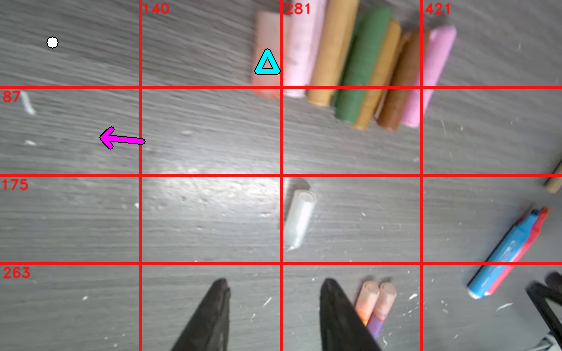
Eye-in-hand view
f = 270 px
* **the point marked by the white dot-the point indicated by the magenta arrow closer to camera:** point marked by the white dot
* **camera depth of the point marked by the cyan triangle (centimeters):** 12
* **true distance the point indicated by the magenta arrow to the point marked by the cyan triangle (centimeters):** 9
